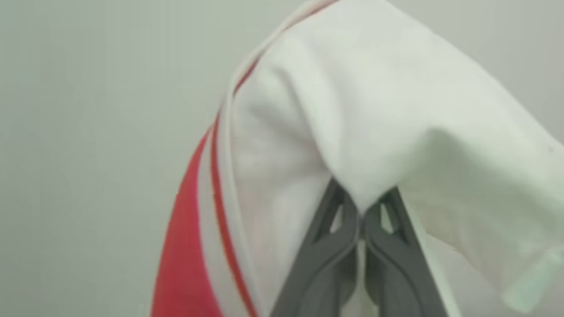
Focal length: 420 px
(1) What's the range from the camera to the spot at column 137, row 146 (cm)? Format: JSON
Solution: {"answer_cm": 61.2}
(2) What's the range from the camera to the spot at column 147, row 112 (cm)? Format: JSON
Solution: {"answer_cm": 59.4}
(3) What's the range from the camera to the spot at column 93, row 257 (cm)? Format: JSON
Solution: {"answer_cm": 68.4}
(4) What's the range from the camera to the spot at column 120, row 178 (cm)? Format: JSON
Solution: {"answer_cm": 63.2}
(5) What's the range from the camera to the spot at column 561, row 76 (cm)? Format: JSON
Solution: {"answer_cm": 43.7}
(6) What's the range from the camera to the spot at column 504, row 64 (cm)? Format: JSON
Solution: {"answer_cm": 45.2}
